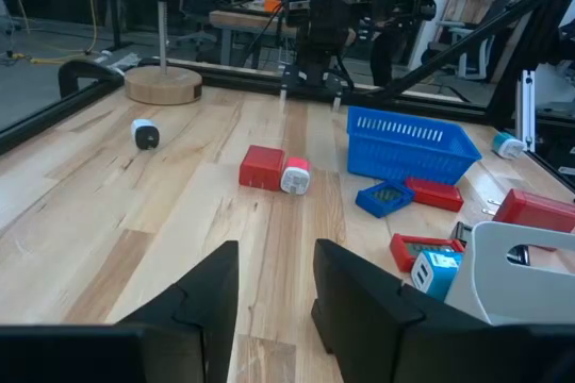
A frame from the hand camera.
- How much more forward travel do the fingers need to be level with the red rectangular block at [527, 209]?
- Approximately 8.8 inches.
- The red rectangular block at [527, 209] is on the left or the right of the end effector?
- Right.
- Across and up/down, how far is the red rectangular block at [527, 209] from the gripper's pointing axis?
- 10.6 inches to the right and 3.0 inches down.
